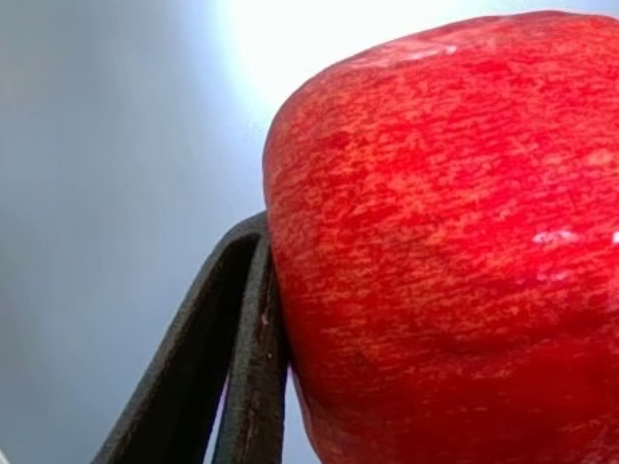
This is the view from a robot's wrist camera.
From where this photo was taken, how far away is the spot at pixel (294,30)? Answer: 501 mm
From where the camera stands, is the spot at pixel (341,2) or the spot at pixel (143,227) closer? Answer: the spot at pixel (341,2)
Let me check the distance from the spot at pixel (294,30) to the spot at pixel (243,170). Answer: 102 mm
Determine whether the spot at pixel (107,64) is positioned at a distance of less than 300 mm from the camera. Write 1 for yes and 0 for no. Answer: 0
depth from camera for the spot at pixel (268,86) Answer: 522 mm
Tell me the distance from the camera to the spot at pixel (243,170). Answer: 562 mm
depth of the spot at pixel (26,337) Answer: 636 mm
